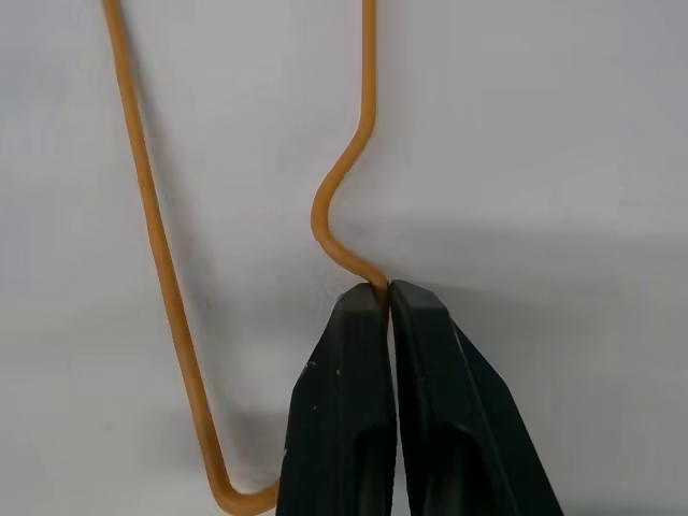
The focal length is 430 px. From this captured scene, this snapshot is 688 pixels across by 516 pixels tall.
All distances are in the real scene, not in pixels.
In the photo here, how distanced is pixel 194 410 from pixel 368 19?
11.1cm

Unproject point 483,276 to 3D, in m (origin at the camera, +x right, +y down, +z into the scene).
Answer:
(0.037, 0.005, 0.109)

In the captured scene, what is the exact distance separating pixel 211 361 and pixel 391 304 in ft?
0.16

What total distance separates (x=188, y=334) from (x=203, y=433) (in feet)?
0.08

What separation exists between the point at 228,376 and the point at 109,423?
0.03 meters

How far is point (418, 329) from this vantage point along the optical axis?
7.3 cm

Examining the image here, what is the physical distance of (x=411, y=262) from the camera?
10.8 cm

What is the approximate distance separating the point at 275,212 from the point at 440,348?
5.9cm

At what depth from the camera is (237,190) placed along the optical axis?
112mm

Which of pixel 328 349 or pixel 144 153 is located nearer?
pixel 328 349

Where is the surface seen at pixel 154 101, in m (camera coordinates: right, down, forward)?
(-0.053, -0.045, 0.119)

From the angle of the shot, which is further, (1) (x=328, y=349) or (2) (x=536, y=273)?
(2) (x=536, y=273)

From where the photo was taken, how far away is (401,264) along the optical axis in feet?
0.35

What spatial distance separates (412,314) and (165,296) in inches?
2.53

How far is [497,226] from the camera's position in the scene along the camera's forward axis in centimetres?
11.3

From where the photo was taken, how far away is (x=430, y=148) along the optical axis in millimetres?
114

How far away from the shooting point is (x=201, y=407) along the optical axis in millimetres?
100

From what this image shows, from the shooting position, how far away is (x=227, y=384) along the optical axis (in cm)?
10.5

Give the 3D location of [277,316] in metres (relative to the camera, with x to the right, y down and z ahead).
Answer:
(-0.016, 0.015, 0.108)

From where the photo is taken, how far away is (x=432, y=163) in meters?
0.11
